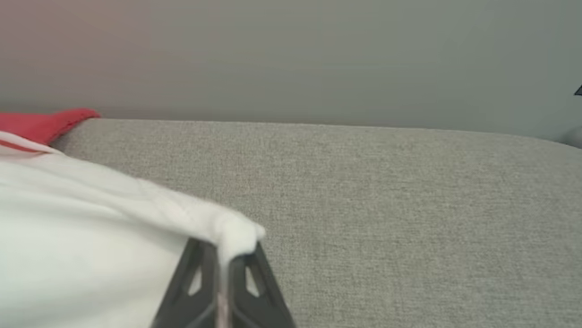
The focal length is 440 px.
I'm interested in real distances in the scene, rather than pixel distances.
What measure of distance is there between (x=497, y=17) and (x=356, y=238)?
10.97 inches

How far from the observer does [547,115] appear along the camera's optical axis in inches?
19.52

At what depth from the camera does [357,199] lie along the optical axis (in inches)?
9.12

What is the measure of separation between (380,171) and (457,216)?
0.043 m

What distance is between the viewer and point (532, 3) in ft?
1.295

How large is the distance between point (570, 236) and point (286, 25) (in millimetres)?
256

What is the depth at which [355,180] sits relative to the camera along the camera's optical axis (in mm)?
241

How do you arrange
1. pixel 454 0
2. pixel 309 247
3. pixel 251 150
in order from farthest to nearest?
pixel 454 0
pixel 251 150
pixel 309 247

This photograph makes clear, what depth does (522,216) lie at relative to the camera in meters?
0.247

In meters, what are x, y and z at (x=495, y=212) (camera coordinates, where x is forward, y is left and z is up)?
(0.244, -0.103, -0.026)

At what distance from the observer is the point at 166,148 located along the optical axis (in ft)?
0.773

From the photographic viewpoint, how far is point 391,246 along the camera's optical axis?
21.5 centimetres

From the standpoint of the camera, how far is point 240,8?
0.372 metres

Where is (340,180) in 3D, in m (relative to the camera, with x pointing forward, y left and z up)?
(0.239, -0.025, -0.009)

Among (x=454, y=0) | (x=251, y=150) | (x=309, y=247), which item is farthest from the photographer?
(x=454, y=0)

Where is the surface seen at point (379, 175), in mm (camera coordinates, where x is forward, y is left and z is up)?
(248, -46, -7)

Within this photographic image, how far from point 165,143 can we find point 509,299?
18.2cm

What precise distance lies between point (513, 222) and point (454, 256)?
4.5 cm

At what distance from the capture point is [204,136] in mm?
248

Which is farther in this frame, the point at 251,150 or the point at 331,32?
the point at 331,32

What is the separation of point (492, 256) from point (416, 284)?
4.5 cm

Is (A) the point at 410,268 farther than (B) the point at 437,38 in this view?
No

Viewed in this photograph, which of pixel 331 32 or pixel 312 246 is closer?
pixel 312 246
